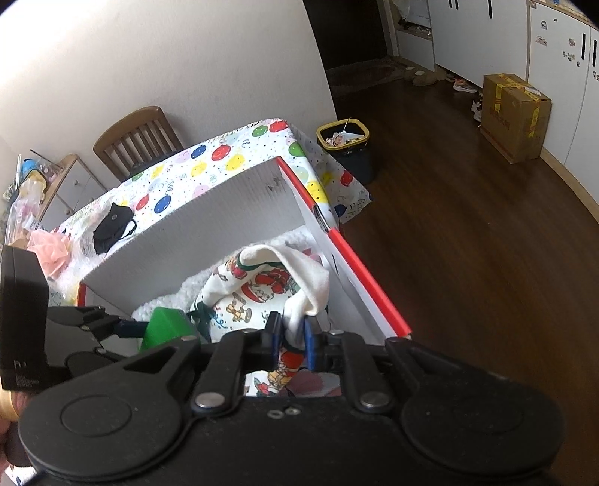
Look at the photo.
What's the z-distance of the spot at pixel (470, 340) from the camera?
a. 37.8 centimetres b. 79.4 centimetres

b

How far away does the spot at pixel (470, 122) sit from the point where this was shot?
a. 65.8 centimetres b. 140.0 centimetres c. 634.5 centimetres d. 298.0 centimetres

b

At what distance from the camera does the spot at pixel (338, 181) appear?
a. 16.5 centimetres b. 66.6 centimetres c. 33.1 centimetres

b

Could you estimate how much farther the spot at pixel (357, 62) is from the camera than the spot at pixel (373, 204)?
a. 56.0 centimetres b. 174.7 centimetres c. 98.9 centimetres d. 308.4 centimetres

c

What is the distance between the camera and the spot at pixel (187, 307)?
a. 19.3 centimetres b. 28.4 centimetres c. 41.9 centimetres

b

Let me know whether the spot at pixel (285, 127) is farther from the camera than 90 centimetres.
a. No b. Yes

a

